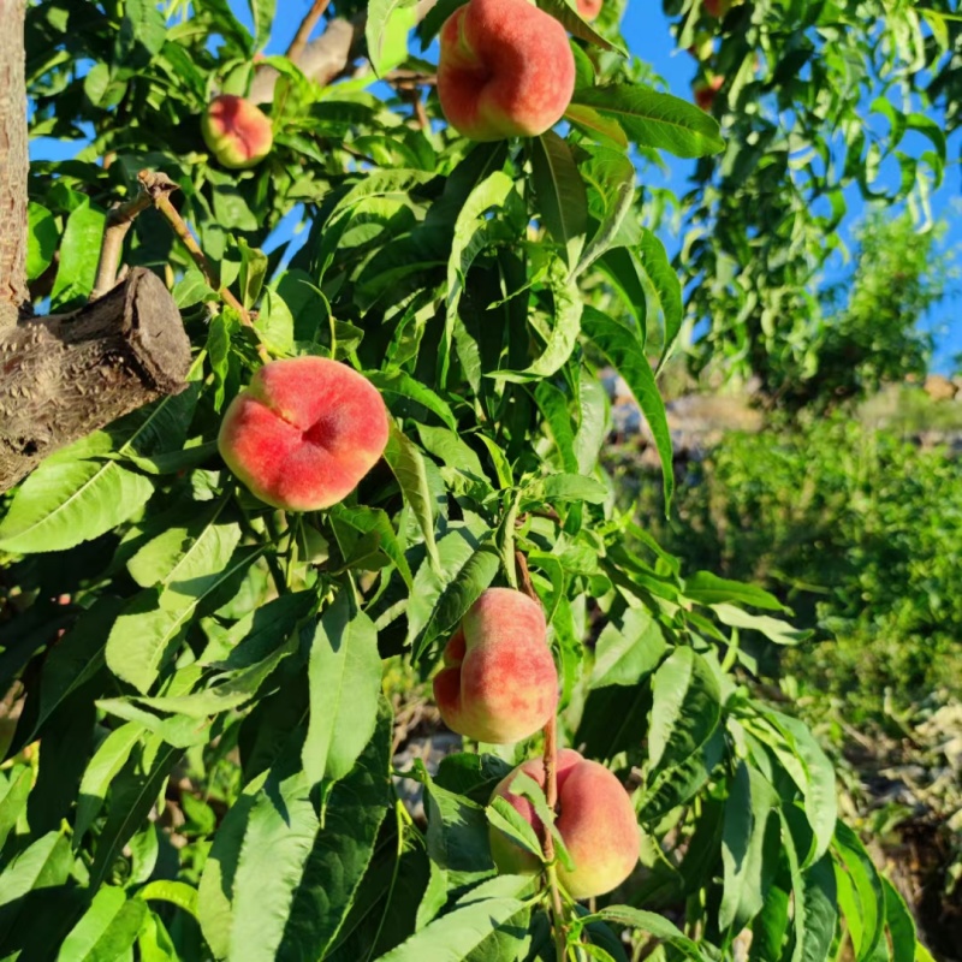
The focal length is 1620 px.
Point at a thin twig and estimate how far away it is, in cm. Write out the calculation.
Pixel: (203, 261)
Edges: (160, 174), (268, 357)
Size in the image = √((268 − 160)² + (357 − 174)²) = 212 px
Real size ≈ 8.8 cm
Depth = focal length × real size / size in the image = 1620 × 8.8 / 212 = 67.2 cm
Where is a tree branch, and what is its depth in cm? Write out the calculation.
Pixel: (122, 227)
Edges: (90, 298), (155, 173)
Size in the image = √((155 − 90)² + (298 − 173)²) = 141 px
Real size ≈ 6.0 cm
Depth = focal length × real size / size in the image = 1620 × 6.0 / 141 = 68.9 cm
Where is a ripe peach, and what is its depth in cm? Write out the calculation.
Pixel: (304, 432)
Edges: (225, 461), (384, 403)
Size in the image = √((384 − 225)² + (461 − 403)²) = 169 px
Real size ≈ 6.7 cm
Depth = focal length × real size / size in the image = 1620 × 6.7 / 169 = 64.2 cm
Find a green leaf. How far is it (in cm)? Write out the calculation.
Pixel: (471, 245)
Edges: (438, 380), (496, 171)
Size in the image = √((496 − 438)² + (380 − 171)²) = 217 px
Real size ≈ 9.5 cm
Depth = focal length × real size / size in the image = 1620 × 9.5 / 217 = 70.9 cm
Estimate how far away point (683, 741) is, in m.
0.73
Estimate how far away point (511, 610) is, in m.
0.66
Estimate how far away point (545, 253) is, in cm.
73.3
